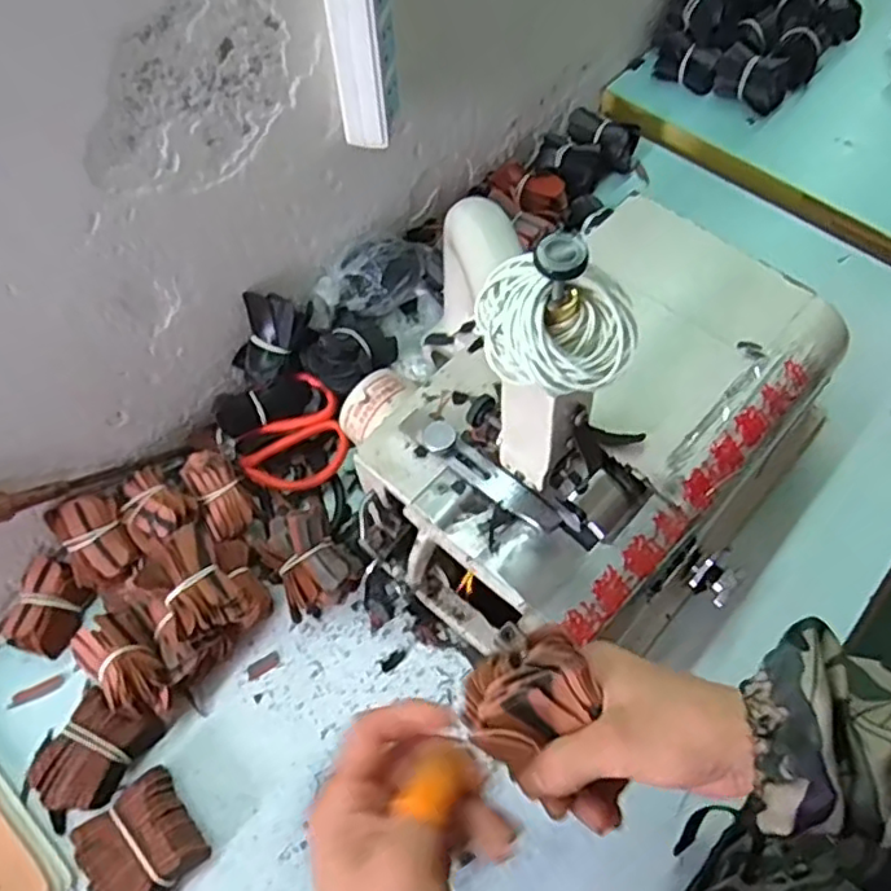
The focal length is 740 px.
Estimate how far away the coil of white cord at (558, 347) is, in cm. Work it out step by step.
Endpoints: (474, 324), (635, 324)
Real size ~ 7.5 cm
Size in the image = 635 - 474 = 161 px
Depth = focal length * real size / size in the image = 740 * 7.5 / 161 = 34.5 cm
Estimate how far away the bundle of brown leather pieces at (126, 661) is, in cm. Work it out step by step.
Endpoints: (91, 618), (166, 709)
Real size ~ 8.9 cm
Size in the image = sqrt((166 - 91)**2 + (709 - 618)**2) = 118 px
Depth = focal length * real size / size in the image = 740 * 8.9 / 118 = 55.8 cm
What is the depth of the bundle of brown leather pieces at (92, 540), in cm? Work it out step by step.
Endpoints: (72, 497), (116, 582)
Real size ~ 7.7 cm
Size in the image = sqrt((116 - 72)**2 + (582 - 497)**2) = 96 px
Depth = focal length * real size / size in the image = 740 * 7.7 / 96 = 59.4 cm
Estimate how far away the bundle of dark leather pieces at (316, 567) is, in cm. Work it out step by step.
Endpoints: (279, 513), (332, 606)
Real size ~ 8.8 cm
Size in the image = sqrt((332 - 279)**2 + (606 - 513)**2) = 107 px
Depth = focal length * real size / size in the image = 740 * 8.8 / 107 = 60.9 cm
